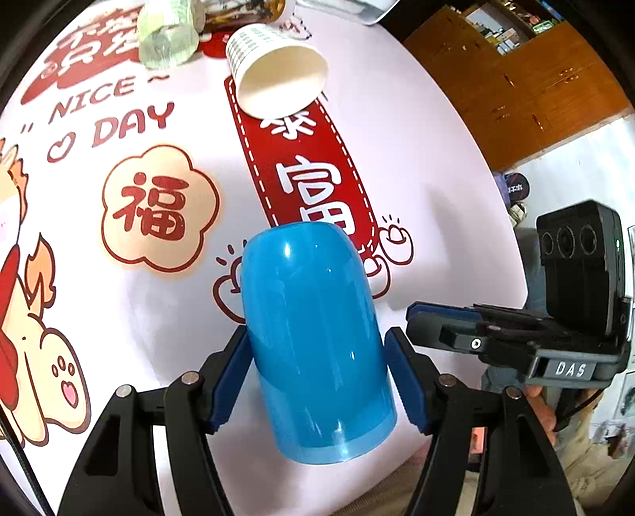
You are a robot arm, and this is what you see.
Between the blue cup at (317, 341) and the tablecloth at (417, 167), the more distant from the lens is the tablecloth.
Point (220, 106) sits 6.1 inches from the camera.
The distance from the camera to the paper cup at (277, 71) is 5.5 inches.
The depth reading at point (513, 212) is 49.4 inches.
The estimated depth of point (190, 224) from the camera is 5.2 inches.
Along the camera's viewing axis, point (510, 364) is 3.3 inches out.
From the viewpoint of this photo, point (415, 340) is 4.8 inches away.
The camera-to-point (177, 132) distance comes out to 5.4 inches.
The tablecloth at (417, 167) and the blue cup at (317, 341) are 9.9 inches apart.
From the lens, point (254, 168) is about 6.3 inches away.
